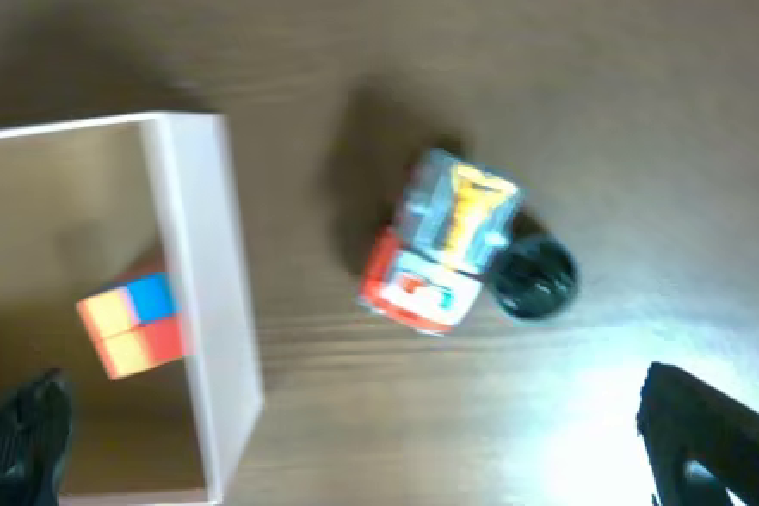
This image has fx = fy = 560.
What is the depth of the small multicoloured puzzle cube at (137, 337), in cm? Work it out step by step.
Physical span: about 4.9 cm
Endpoints: (119, 286), (149, 369)
Apparent span = sqrt((149 - 119)^2 + (369 - 286)^2) = 88 px
Depth = focal length * physical span / apparent span = 560 * 4.9 / 88 = 31.2 cm
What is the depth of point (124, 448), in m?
0.317
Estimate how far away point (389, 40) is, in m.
0.328
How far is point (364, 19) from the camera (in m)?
0.327
